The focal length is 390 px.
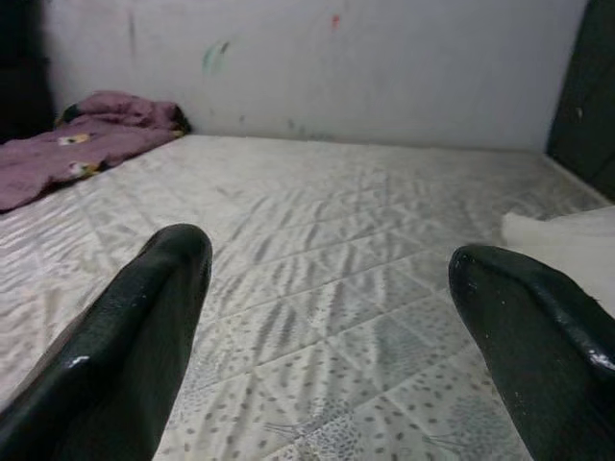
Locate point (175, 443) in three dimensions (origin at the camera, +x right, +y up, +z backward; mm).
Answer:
(-121, -195, -351)

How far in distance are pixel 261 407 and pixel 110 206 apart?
64.5cm

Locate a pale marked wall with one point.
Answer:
(335, 58)

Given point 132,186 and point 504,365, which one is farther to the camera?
point 132,186

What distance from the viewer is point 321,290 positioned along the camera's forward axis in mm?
568

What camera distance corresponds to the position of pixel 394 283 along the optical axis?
588mm

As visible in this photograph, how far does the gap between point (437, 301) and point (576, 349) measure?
51.9cm

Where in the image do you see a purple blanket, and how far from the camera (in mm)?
(86, 145), 1200 mm

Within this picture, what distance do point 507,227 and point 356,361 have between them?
35.8cm

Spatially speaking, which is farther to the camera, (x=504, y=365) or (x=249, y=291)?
(x=249, y=291)

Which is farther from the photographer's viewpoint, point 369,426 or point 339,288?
point 339,288

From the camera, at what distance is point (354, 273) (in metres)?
0.61

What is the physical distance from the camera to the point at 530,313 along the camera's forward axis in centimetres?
7.0

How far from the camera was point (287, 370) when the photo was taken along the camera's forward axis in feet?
1.41

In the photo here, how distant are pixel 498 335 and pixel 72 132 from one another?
1569 mm

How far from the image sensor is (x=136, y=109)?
139.2 cm

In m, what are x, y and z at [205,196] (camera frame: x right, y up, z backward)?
(-0.240, 0.074, -0.899)

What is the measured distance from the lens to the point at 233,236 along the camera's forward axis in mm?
715

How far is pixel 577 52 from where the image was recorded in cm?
108.3
